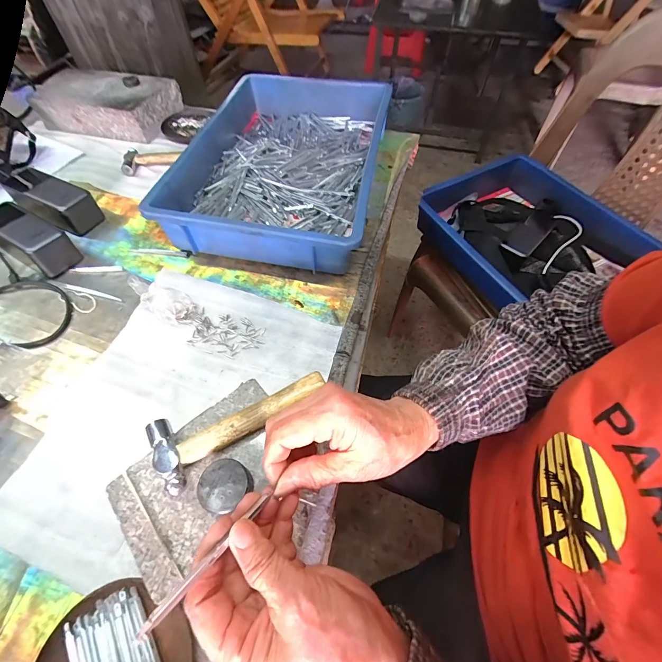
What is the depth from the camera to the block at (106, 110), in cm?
70.2
